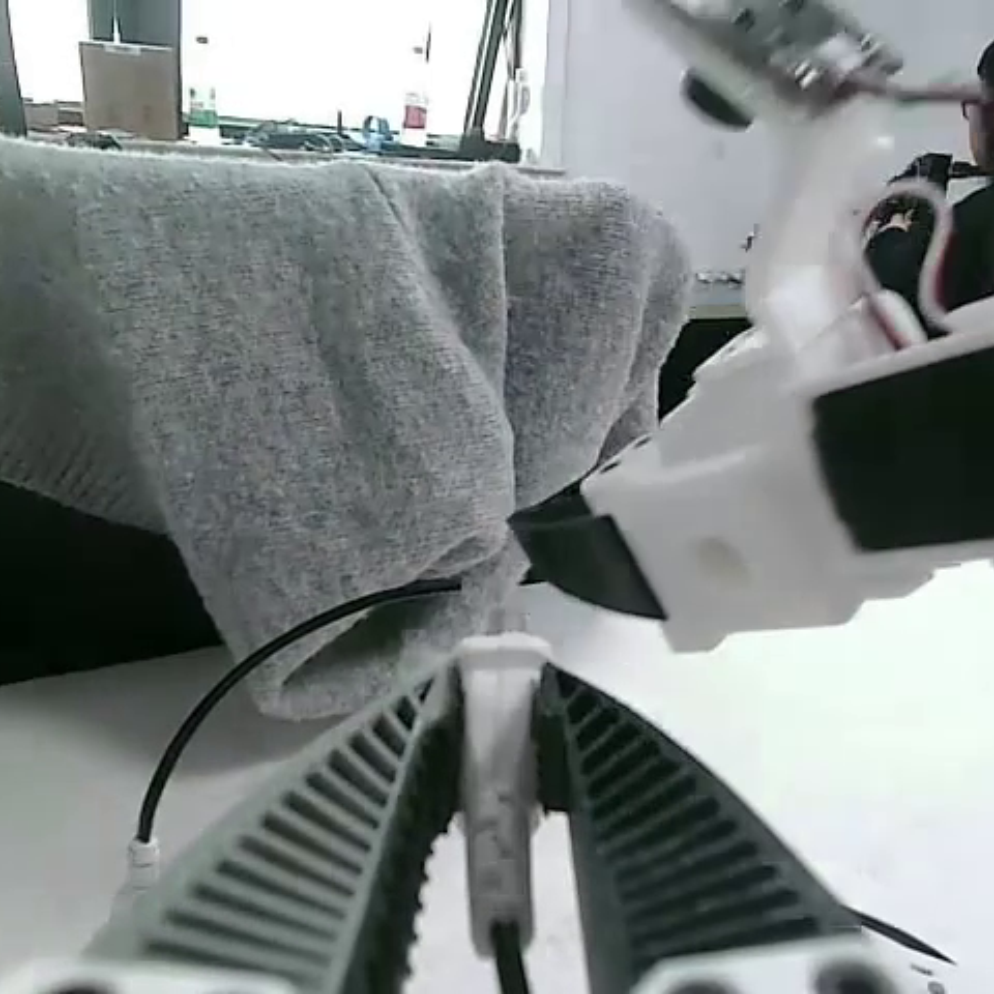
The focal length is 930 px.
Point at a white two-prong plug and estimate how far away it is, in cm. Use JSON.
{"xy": [495, 829], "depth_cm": 12.1}
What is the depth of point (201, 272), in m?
0.367
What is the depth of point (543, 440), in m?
0.435
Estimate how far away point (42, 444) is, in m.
0.421
